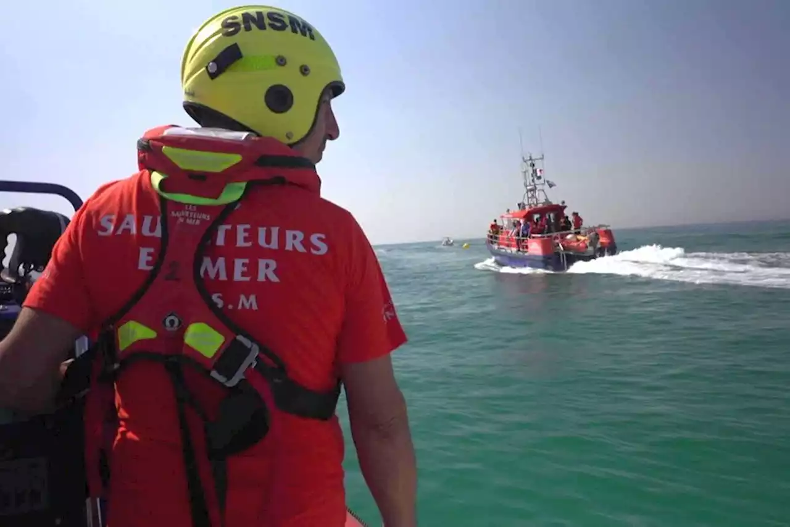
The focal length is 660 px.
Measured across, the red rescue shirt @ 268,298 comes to 57.0cm.
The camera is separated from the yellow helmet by 110.7cm.
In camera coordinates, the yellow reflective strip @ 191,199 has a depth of 98.5cm.
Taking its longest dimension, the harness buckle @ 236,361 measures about 7.4cm.
